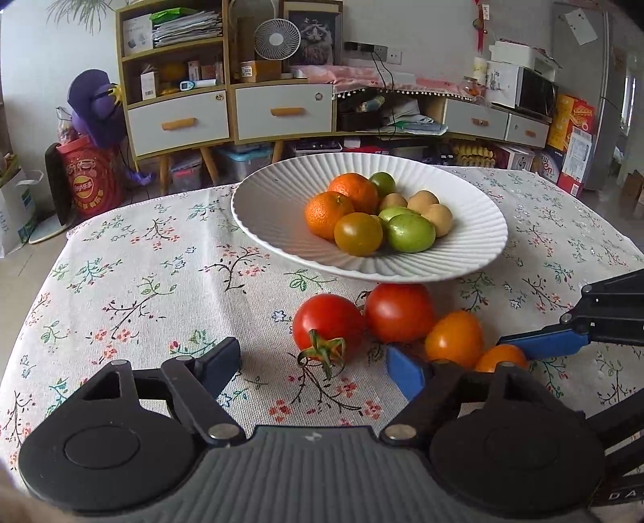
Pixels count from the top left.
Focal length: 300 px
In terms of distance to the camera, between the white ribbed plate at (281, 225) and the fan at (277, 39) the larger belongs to the fan.
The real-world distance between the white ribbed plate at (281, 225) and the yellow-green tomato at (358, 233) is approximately 5.6 centimetres.
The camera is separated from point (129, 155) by 95.2 centimetres.
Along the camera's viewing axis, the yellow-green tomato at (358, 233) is 18.4 centimetres out.
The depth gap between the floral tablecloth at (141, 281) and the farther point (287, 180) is 6.0 centimetres.
